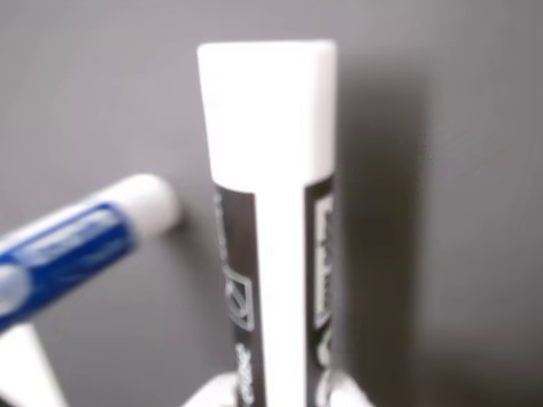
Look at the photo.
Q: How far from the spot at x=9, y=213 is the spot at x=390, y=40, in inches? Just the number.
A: 7.8
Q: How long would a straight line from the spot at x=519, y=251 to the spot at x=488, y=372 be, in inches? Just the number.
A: 1.4
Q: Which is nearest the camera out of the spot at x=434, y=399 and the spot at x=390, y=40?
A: spot at x=390, y=40
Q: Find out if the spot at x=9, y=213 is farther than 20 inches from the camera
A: nope
